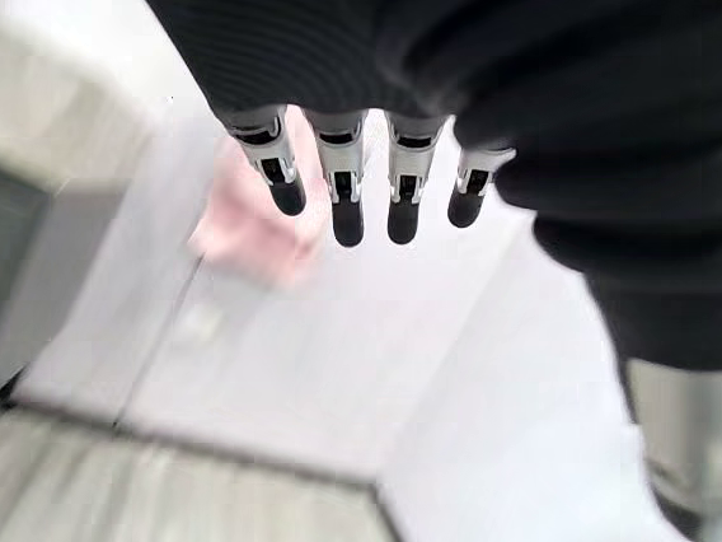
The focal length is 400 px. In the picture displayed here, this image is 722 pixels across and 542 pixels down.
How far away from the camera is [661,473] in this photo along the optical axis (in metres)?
0.13

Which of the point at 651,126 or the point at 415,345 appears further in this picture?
the point at 415,345

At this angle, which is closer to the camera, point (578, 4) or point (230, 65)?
point (578, 4)

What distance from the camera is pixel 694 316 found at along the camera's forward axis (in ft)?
0.33

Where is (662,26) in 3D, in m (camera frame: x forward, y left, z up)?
(0.065, -0.049, 0.040)

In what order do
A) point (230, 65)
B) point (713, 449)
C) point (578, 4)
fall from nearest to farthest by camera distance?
point (578, 4), point (230, 65), point (713, 449)

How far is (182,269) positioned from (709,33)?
991 mm

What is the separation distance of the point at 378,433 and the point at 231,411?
1.422 feet

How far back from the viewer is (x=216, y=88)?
97 millimetres

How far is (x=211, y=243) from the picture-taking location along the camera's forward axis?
3.124ft

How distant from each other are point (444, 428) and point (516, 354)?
297 mm

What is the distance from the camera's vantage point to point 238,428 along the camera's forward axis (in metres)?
1.05

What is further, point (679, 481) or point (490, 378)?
point (490, 378)

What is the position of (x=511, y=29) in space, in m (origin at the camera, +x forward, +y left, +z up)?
(0.073, -0.027, 0.042)

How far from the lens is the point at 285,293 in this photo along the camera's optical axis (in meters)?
1.01

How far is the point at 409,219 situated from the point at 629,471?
0.78m

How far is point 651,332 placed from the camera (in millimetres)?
110

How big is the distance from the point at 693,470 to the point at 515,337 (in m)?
0.99

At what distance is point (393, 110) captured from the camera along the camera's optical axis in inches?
3.83

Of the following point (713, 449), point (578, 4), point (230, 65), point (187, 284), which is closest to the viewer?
point (578, 4)

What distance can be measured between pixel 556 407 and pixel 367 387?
50.6 cm

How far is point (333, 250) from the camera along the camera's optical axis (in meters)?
1.03

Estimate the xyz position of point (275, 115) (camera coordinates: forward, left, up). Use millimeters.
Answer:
(134, 27, 49)
